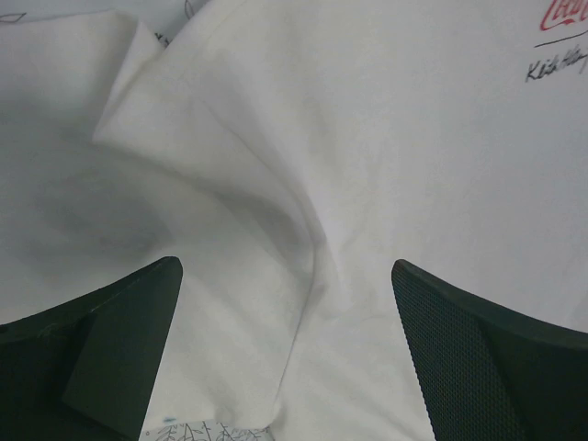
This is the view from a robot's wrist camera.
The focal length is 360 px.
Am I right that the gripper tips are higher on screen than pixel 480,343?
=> Yes.
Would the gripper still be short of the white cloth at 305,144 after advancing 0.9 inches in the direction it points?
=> Yes
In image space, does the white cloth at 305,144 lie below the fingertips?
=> No.
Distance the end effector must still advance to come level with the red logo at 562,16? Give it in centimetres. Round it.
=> Something like 13 centimetres.
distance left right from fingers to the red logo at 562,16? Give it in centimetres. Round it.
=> Something like 15 centimetres right.
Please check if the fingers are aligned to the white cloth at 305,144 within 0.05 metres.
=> Yes
